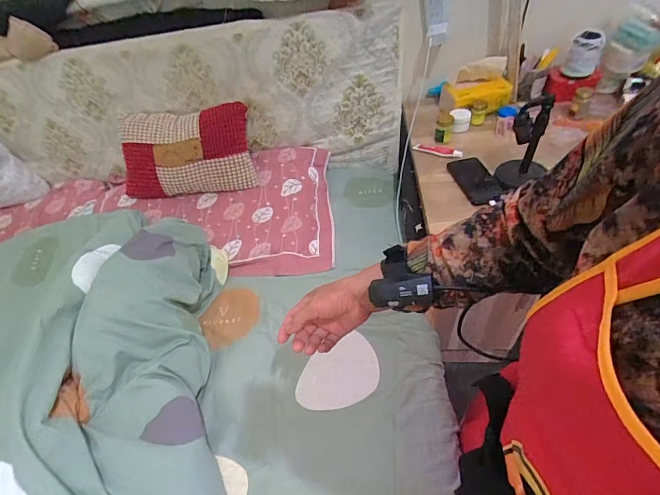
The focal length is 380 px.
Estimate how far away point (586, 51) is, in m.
0.964
